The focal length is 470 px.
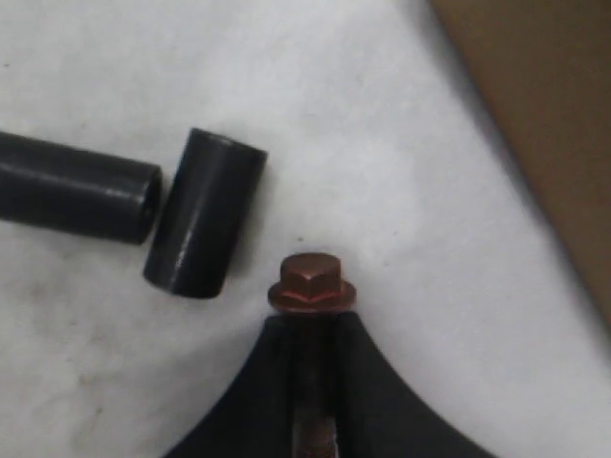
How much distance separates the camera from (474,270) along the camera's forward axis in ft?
0.39

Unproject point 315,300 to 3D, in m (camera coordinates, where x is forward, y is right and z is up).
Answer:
(0.103, 0.002, -0.015)

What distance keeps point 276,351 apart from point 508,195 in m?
0.07

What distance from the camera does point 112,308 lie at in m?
0.11

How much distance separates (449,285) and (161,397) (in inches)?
2.95

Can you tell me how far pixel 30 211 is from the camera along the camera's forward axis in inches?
3.59

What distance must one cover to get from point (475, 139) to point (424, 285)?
3.7 centimetres

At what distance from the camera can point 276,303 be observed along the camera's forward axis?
0.10 metres

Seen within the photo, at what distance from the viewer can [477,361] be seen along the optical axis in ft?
0.41

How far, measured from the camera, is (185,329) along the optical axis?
114mm

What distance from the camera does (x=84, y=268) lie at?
0.354 ft

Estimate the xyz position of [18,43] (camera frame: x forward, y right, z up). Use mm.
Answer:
(96, -58, 37)

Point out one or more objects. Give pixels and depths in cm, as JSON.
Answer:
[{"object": "copper-coloured bolt", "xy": [312, 283], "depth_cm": 10.1}]

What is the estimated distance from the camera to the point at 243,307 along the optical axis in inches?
4.51
